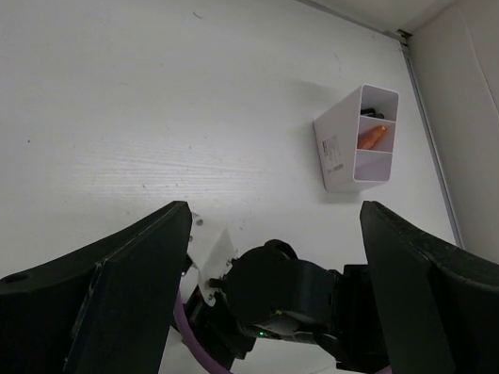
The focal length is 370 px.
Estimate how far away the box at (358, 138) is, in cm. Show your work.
True size ≈ 13.7 cm
Endpoints: (316, 138), (394, 138)
Size in the image = 394 - 316 = 78 px
Depth = focal length × true size / size in the image = 370 × 13.7 / 78 = 65.0 cm
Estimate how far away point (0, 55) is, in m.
0.428
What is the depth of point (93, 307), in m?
0.076
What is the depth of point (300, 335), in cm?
29.8
